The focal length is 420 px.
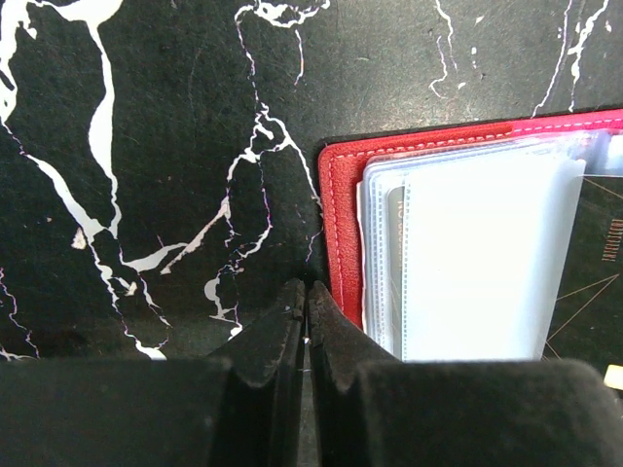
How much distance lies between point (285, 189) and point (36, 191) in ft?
0.244

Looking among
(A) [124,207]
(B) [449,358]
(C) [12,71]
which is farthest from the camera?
(B) [449,358]

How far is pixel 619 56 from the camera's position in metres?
0.118

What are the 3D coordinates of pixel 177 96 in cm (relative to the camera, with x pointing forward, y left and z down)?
(11.4, 3.6, -3.7)

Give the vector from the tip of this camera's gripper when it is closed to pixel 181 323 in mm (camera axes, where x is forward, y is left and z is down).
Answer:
(5, 45, 14)

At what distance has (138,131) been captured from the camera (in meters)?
0.118

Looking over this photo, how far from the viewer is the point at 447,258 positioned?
0.135 m

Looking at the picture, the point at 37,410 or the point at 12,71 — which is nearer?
the point at 37,410

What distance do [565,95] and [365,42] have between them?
62 millimetres

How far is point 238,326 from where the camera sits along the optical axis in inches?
6.17

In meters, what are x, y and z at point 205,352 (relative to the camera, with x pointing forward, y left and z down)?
(0.162, 0.041, 0.046)

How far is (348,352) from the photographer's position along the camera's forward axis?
0.268ft

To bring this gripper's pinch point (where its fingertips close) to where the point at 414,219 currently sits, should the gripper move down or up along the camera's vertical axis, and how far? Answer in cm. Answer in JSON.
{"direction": "up", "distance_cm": 2.3}

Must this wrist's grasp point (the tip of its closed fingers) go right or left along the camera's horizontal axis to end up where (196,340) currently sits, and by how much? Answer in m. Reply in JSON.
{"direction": "left", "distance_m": 0.041}

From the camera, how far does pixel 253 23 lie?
0.107 metres

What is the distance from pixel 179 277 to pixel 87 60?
0.232ft

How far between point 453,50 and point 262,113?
0.055 meters

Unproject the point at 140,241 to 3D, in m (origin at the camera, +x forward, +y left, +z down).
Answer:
(0.136, 0.055, 0.003)

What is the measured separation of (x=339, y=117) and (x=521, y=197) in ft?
0.195

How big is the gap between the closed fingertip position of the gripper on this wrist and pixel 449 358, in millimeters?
59

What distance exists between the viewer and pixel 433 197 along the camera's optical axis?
0.127m

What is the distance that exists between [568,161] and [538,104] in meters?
0.019

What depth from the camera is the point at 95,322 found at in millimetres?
151

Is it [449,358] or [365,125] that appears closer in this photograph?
[365,125]

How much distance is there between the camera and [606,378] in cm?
14.6

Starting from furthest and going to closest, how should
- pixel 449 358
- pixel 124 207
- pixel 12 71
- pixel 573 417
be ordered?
pixel 449 358 > pixel 124 207 > pixel 12 71 > pixel 573 417
